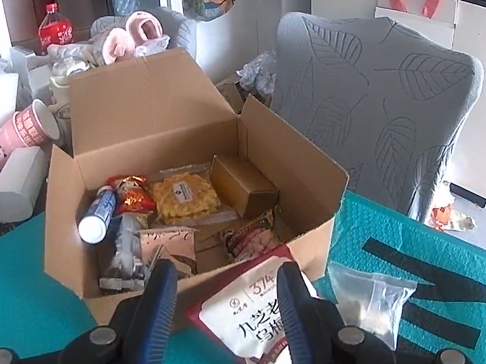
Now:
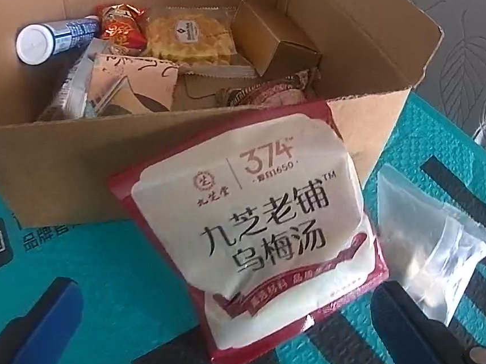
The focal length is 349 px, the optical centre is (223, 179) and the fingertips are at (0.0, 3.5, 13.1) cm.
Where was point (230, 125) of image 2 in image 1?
[239, 272]
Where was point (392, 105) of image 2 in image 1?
[327, 228]
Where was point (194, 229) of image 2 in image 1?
[234, 327]
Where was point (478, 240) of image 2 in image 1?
[401, 287]
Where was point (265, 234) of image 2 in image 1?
[270, 320]
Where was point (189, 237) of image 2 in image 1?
[233, 332]
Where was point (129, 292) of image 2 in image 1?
out of view
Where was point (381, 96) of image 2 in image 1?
[318, 228]
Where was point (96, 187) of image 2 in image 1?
[177, 317]
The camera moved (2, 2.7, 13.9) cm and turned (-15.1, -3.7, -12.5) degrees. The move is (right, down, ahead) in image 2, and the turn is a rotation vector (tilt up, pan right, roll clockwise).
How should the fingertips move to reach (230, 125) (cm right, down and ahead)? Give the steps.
Same point in image 1: (239, 272)
Lens distortion: too large to triangulate
Depth ≈ 13.9 cm
Right of the camera = (x − centre x) × depth ÷ focal length = (230 − 223) × 13.9 ÷ 349 = 0.3 cm
Down from the camera = (y − centre y) × depth ÷ focal length = (125 − 179) × 13.9 ÷ 349 = -2.2 cm
Offset = (right, down, depth) − fingertips = (0.3, -2.2, 13.9) − (0.0, 3.5, 13.1) = (0.3, -5.7, 0.8) cm
Between the fingers? no
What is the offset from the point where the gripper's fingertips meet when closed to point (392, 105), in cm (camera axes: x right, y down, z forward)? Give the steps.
Same point in image 1: (327, 228)
Lens distortion: too large to triangulate
Depth ≈ 16.9 cm
Right of the camera ≈ 9.1 cm
Down from the camera ≈ -4.0 cm
Offset = (right, down, depth) − fingertips = (9.1, -4.0, 16.9) − (0.0, 3.5, 13.1) = (9.1, -7.5, 3.8) cm
Between the fingers? no
